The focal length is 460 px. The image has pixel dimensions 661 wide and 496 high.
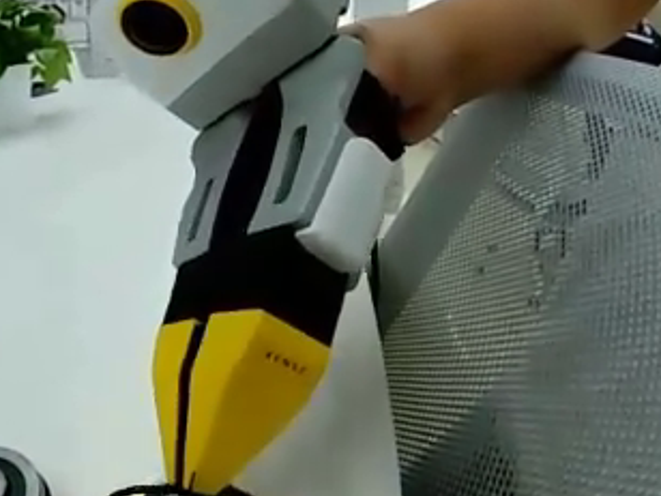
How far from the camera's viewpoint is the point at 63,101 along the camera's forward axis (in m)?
0.992

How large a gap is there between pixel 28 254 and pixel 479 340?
294 mm

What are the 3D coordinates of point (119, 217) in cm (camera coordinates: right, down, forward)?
(-16.8, -2.7, 33.8)

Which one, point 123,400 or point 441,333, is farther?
point 441,333

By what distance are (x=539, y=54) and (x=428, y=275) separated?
0.156m

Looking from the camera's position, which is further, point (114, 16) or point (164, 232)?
point (164, 232)

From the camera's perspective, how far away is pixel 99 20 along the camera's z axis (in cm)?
12.7

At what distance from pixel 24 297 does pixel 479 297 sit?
263 millimetres

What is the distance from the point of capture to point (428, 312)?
0.275 m

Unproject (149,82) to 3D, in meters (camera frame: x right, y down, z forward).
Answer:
(-0.063, -0.062, 0.150)

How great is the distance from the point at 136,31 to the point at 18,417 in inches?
6.21

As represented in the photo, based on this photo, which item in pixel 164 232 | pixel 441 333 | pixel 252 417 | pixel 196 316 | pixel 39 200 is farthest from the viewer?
pixel 39 200

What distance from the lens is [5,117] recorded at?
2.117 ft

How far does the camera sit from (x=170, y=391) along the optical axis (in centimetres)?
11.3

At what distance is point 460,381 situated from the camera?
22.5 cm

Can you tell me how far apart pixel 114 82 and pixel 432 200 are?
1.578m

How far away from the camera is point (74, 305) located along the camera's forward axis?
22.1cm

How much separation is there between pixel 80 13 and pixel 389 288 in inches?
191.37

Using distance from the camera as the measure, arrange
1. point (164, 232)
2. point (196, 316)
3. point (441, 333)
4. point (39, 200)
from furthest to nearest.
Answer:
1. point (39, 200)
2. point (164, 232)
3. point (441, 333)
4. point (196, 316)

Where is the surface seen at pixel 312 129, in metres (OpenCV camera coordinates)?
(-0.004, -0.032, 0.123)

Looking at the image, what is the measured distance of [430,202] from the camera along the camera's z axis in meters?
0.307

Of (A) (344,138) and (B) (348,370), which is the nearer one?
(A) (344,138)

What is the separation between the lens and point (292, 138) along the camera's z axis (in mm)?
128
